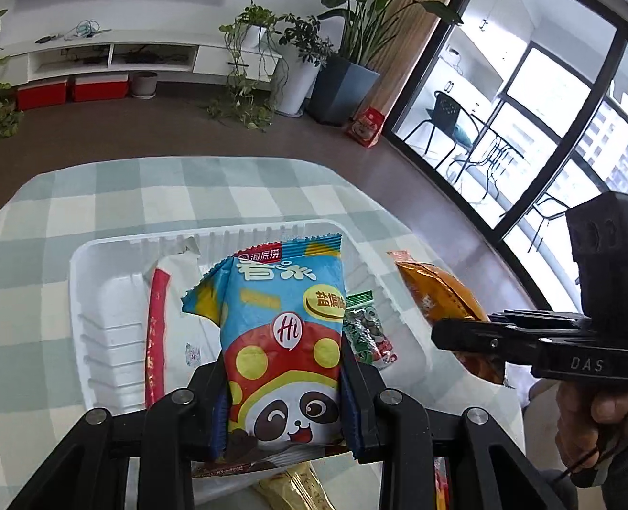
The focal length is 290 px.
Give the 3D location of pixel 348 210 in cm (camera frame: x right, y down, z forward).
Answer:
(5.1, -6.5, 43.0)

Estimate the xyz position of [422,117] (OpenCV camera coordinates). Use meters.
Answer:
(1.123, -1.389, 2.617)

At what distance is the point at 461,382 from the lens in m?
0.31

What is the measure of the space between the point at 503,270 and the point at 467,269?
636mm

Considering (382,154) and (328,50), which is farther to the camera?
(382,154)

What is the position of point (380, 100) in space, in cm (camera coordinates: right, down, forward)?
(60.4, -134.0, 227.8)

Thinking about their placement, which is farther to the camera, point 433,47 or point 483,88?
point 483,88

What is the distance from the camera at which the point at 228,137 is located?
1.46 metres

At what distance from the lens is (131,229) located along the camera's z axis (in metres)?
0.25

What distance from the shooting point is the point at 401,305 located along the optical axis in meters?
0.34

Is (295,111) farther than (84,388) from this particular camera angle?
Yes

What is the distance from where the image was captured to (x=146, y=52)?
1274 mm

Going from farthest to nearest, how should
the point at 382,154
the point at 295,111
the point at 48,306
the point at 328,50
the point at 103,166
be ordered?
1. the point at 382,154
2. the point at 295,111
3. the point at 328,50
4. the point at 103,166
5. the point at 48,306

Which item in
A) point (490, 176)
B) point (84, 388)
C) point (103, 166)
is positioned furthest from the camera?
point (490, 176)

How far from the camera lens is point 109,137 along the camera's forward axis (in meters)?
1.06

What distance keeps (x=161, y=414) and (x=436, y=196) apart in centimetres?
251.4

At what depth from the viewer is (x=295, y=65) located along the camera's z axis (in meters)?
1.71

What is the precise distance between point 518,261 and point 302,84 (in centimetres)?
214.2

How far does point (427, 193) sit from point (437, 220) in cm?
36.7

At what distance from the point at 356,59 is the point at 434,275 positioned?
7.268ft

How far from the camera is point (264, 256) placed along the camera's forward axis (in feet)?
0.35

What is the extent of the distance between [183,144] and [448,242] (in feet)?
5.42

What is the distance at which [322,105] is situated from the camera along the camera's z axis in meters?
2.08
